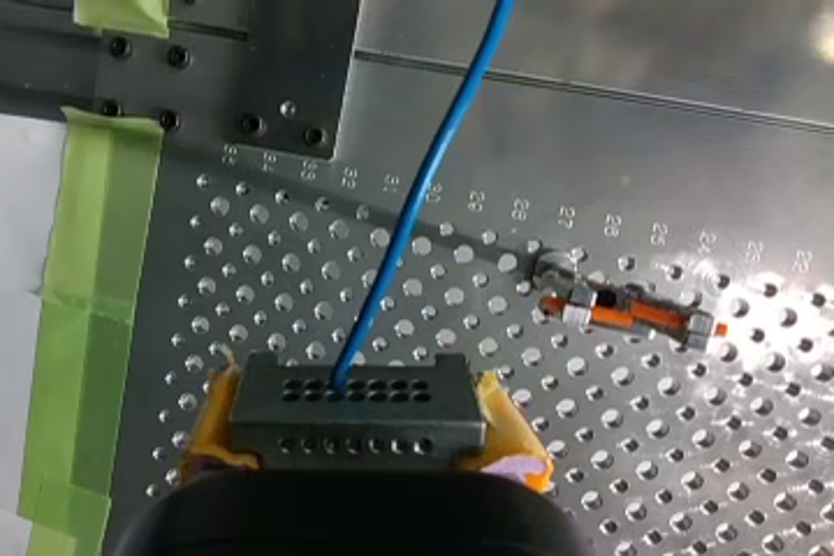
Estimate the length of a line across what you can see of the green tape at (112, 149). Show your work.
Physical size ≈ 4.9 cm
Edges: (39, 330), (129, 342)
Size in pixels = √((129 - 39)² + (342 - 330)²) = 91 px
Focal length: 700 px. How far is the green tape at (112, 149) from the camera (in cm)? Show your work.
Depth = focal length · physical size / size in pixels = 700 · 4.9 / 91 = 37.7 cm
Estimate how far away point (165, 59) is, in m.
0.34
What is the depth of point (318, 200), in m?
0.33
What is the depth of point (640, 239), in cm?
31.0
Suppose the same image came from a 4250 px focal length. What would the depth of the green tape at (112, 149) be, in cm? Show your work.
Depth = focal length · physical size / size in pixels = 4250 · 4.9 / 91 = 228.8 cm
